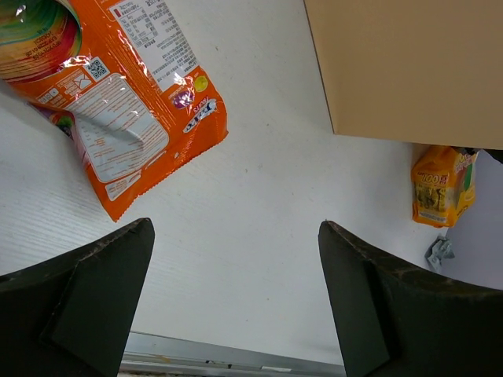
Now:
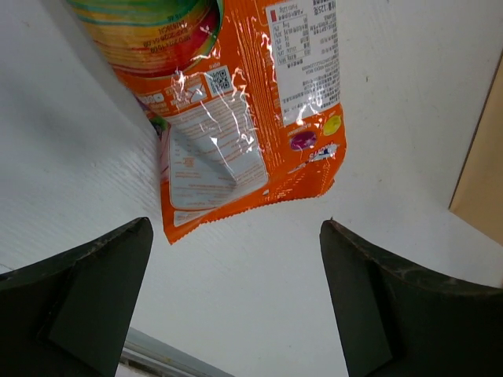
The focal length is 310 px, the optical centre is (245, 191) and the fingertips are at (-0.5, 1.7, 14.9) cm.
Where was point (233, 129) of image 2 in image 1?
[123, 102]
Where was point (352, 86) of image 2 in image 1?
[208, 56]
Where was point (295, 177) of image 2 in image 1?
[194, 136]
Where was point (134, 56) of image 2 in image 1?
[22, 66]
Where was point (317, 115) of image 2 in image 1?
[185, 78]
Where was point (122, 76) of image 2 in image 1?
[19, 87]
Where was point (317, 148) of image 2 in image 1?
[197, 103]
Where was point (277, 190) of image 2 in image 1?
[184, 151]
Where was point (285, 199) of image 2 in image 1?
[194, 155]
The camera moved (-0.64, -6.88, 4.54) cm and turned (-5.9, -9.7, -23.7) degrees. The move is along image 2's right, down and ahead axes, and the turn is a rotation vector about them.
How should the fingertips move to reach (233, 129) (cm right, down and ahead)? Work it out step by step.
Same point in image 1: (123, 102)
Lens distortion: small
With the camera's turn undone = (123, 102) rotated by (5.9, 9.7, 23.7) degrees = (227, 40)
Disparity in y = 40 - 129 = -89 px
Pixels from centre = 40 - 191 = -151 px
Depth = (focal length × move down - pixels from centre × move ahead) / disparity = (310 × (-6.88) - (-151) × 4.54) / (-89) = (-2132.8 - (-685.54)) / (-89) = -1447.26 / (-89) = 16.3 cm
Right of the camera = (x - centre x) × depth / focal length = (233 - 245) × 16.3 / 310 = -0.6 cm
Down from the camera = (y - centre y) × depth / focal length = (129 - 191) × 16.3 / 310 = -3.3 cm
From the fingertips = (right, down, depth) - fingertips = (-0.6, -3.3, 16.3) - (-0.5, 1.7, 14.9) = (-0.1, -5.0, 1.4) cm
Between the fingers? no
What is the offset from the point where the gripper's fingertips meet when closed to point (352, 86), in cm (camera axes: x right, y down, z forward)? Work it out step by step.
Same point in image 1: (208, 56)
Lens distortion: small
With the camera's turn undone = (208, 56) rotated by (5.9, 9.7, 23.7) degrees = (326, 23)
Disparity in y = 23 - 86 = -63 px
Pixels from centre = 23 - 191 = -168 px
Depth = (focal length × move down - pixels from centre × move ahead) / disparity = (310 × (-6.88) - (-168) × 4.54) / (-63) = (-2132.8 - (-762.72)) / (-63) = -1370.08 / (-63) = 21.7 cm
Right of the camera = (x - centre x) × depth / focal length = (352 - 245) × 21.7 / 310 = 7.5 cm
Down from the camera = (y - centre y) × depth / focal length = (86 - 191) × 21.7 / 310 = -7.3 cm
From the fingertips = (right, down, depth) - fingertips = (7.5, -7.3, 21.7) - (-0.5, 1.7, 14.9) = (8.0, -9.0, 6.8) cm
Between the fingers? no
